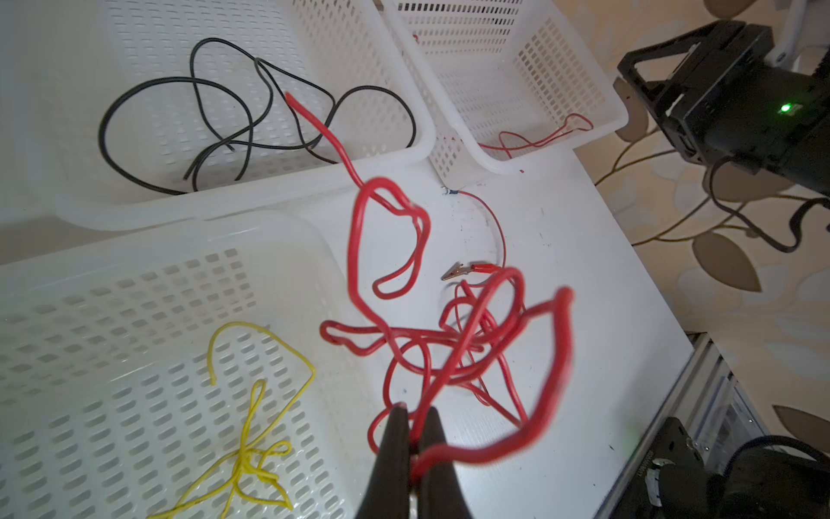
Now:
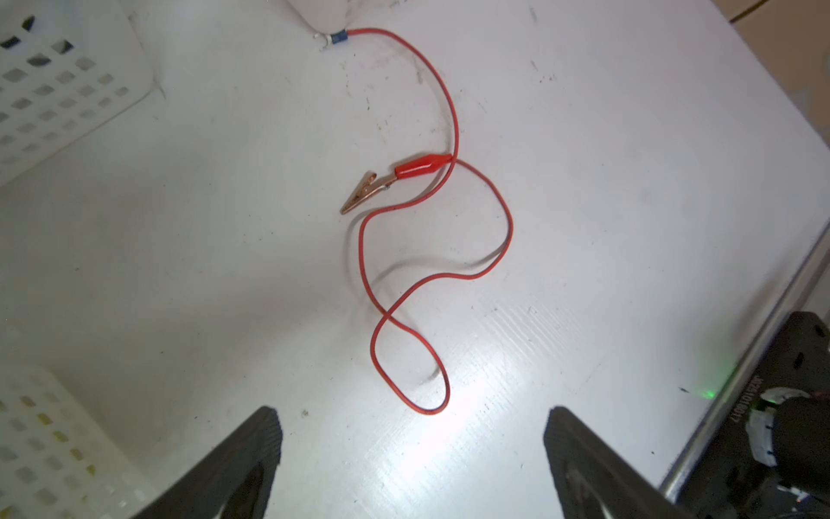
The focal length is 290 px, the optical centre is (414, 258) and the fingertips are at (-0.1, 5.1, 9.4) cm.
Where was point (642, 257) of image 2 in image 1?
[592, 357]
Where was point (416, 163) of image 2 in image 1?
[483, 265]
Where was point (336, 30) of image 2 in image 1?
[455, 189]
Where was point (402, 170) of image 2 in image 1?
[476, 267]
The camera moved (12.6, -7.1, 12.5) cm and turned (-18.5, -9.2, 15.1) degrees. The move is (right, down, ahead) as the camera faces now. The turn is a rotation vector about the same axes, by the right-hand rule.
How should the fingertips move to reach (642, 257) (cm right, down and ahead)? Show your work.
Same point in image 1: (592, 357)
Lens distortion: small, but non-square pixels can throw off triangulation
Depth ≈ 23.4 cm
Right of the camera = (x - centre x) · depth / focal length = (642 - 414) · 23.4 / 290 = 18.4 cm
Down from the camera = (y - centre y) · depth / focal length = (257 - 258) · 23.4 / 290 = -0.1 cm
Offset = (right, down, depth) - fingertips = (18.4, -0.1, 23.4) - (-0.1, 5.1, 9.4) = (18.5, -5.2, 14.0) cm
Between the fingers? no
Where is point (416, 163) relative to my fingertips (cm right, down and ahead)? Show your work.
Same point in image 1: (483, 265)
Lens distortion: small
Without the rotation = (483, 265) rotated by (18.5, 9.2, -15.1) degrees = (526, 140)
Disparity in x = 526 - 416 = 110 px
Pixels from centre = 526 - 414 = 112 px
Depth = (focal length · move right - pixels from centre · move ahead) / disparity = (290 · 12.6 - 112 · 12.5) / 110 = (3654 - 1400) / 110 = 2254 / 110 = 20.5 cm
Right of the camera ≈ 0.1 cm
Down from the camera ≈ -6.3 cm
Offset = (right, down, depth) - fingertips = (0.1, -6.3, 20.5) - (-0.1, 5.1, 9.4) = (0.2, -11.4, 11.1) cm
Between the fingers? no
